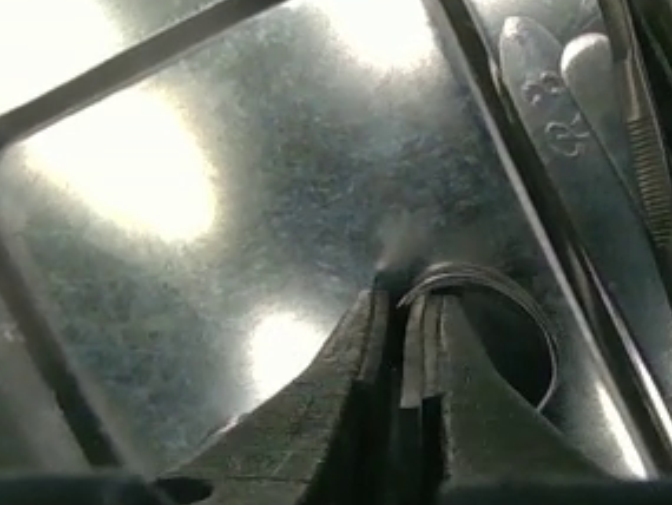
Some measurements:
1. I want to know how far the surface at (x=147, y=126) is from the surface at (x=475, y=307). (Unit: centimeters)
6.2
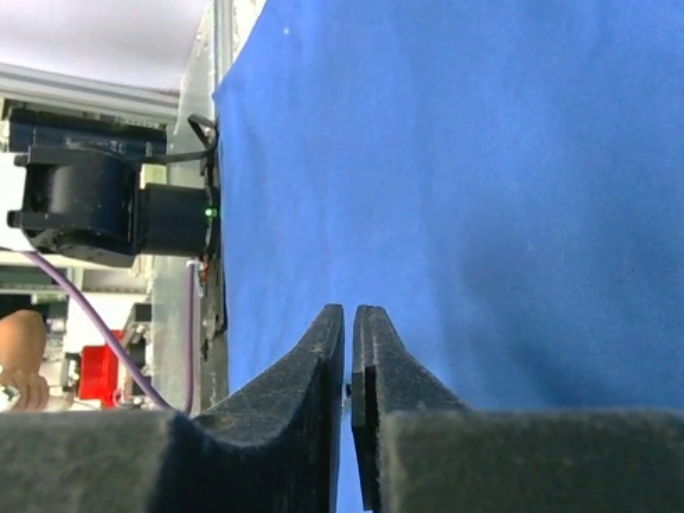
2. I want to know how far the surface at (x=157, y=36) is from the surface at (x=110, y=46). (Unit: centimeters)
6.5
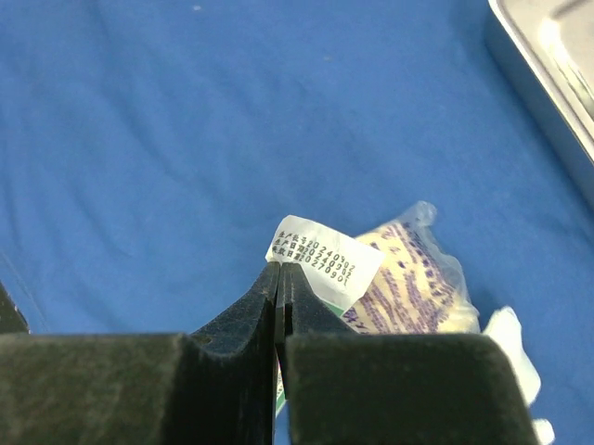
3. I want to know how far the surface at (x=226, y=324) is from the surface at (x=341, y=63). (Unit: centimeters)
19.3
